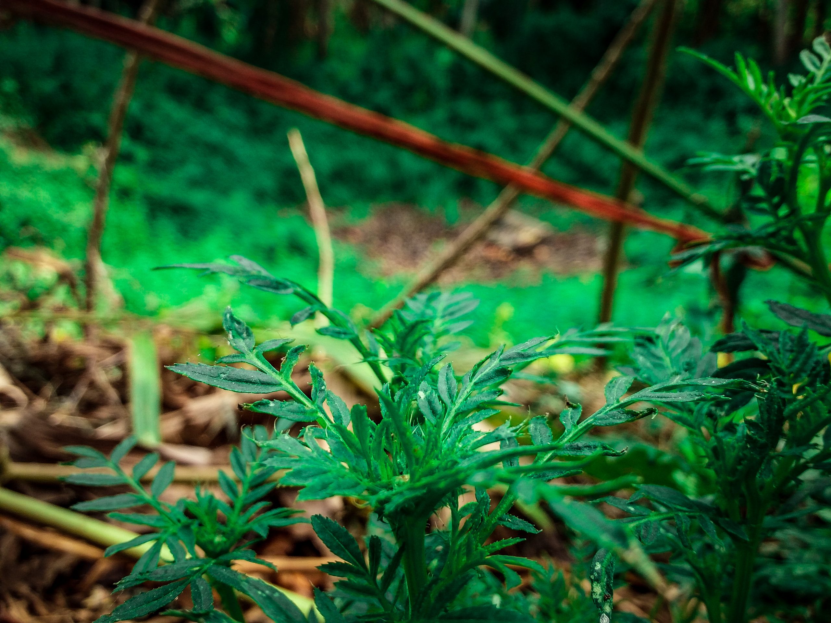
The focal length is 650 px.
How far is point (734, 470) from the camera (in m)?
0.258
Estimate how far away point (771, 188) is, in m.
0.278
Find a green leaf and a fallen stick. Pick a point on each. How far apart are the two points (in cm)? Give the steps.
Green leaf: at (229, 378), depth ≈ 23.2 cm
Fallen stick: at (315, 216), depth ≈ 73.5 cm
Difference across the image ≈ 14.0 cm
Depth difference = 73.5 − 23.2 = 50.3 cm
Total distance = √(difference across the image² + depth difference²) = √(14.0² + 50.3²) = 52.2 cm
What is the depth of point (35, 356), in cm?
53.1
